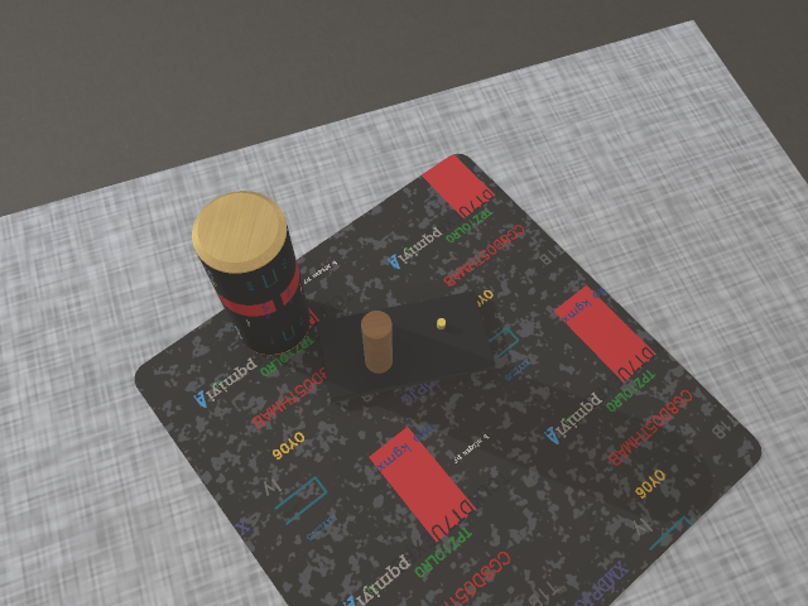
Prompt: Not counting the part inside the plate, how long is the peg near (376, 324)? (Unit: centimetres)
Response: around 6.3 centimeters

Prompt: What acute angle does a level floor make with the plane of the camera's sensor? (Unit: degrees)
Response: around 25 degrees

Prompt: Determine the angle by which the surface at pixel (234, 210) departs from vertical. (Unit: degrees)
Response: around 90 degrees

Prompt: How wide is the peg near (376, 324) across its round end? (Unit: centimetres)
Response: around 1.9 centimeters

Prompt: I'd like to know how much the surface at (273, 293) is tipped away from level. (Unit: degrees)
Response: around 90 degrees

